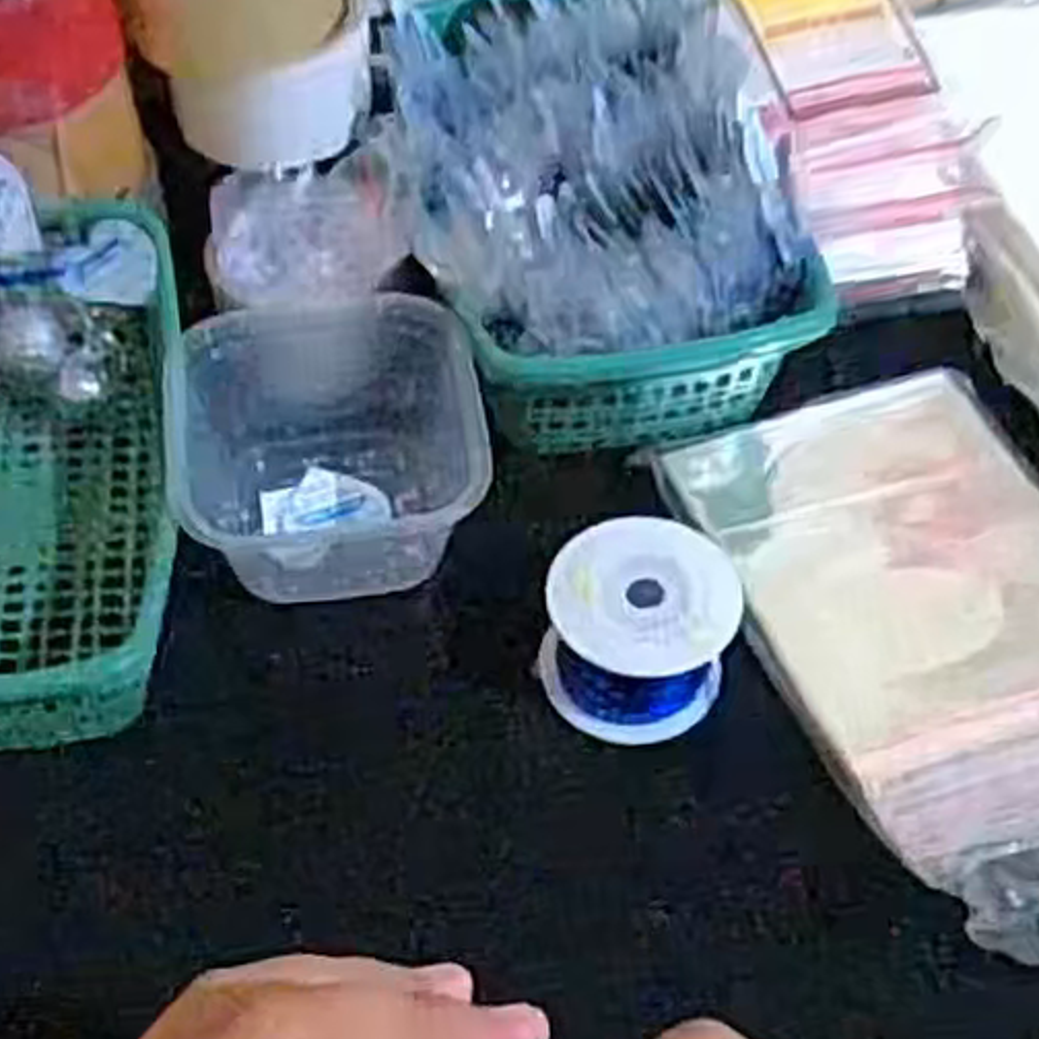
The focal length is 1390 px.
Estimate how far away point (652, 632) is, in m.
0.483
